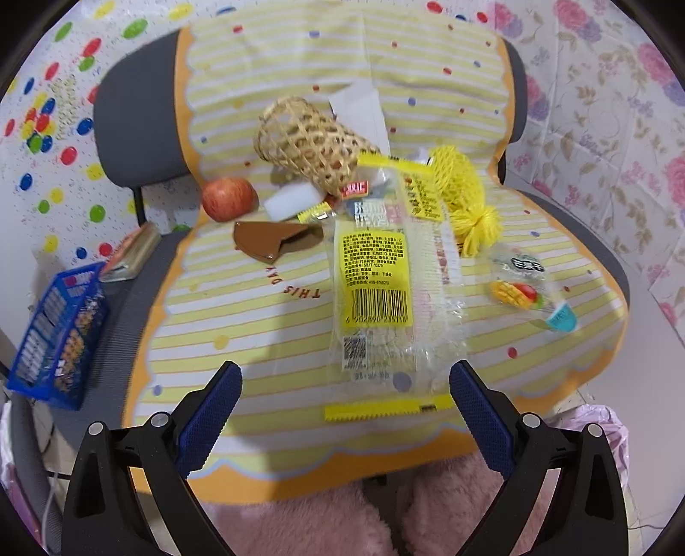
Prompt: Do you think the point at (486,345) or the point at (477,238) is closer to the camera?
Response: the point at (486,345)

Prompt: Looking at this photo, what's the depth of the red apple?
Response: 33.0 centimetres

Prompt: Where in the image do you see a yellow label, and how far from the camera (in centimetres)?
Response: (377,291), 16.7 centimetres

